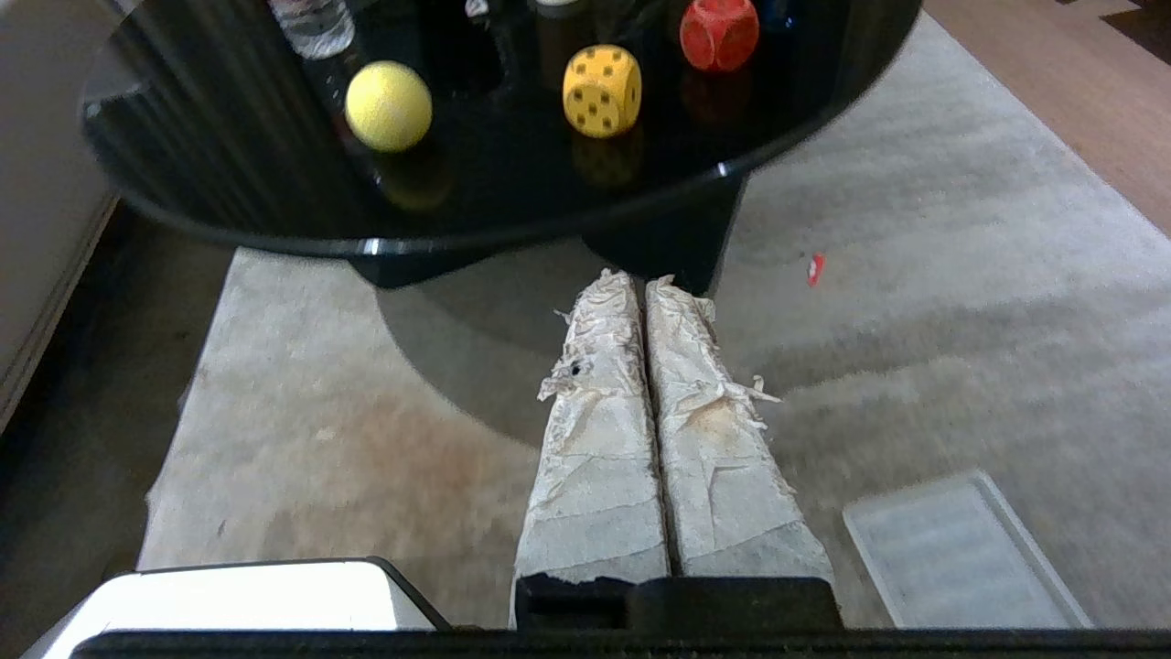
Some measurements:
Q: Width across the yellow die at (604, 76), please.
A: roughly 0.061m
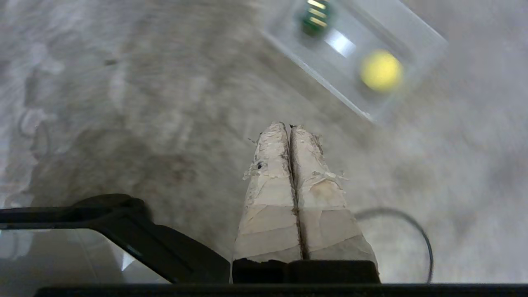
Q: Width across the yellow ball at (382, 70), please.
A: roughly 0.073m
